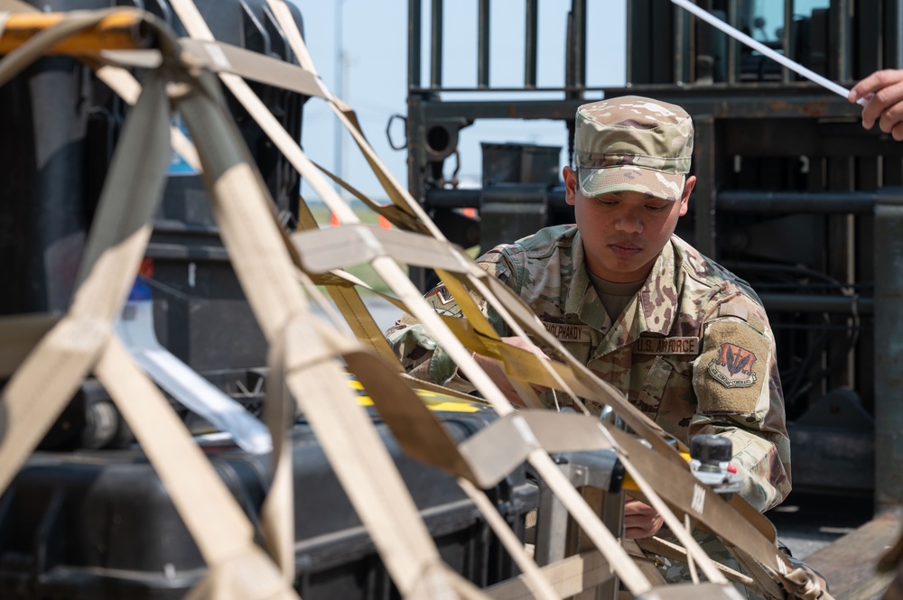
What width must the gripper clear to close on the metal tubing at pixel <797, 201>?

0.05 m, roughly.

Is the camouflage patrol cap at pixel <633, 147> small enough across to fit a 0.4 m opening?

Yes.

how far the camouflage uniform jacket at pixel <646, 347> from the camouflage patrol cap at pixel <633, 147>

The distance is about 0.34 m.

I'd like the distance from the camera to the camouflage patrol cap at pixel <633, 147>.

Estimated at 2.94 m.

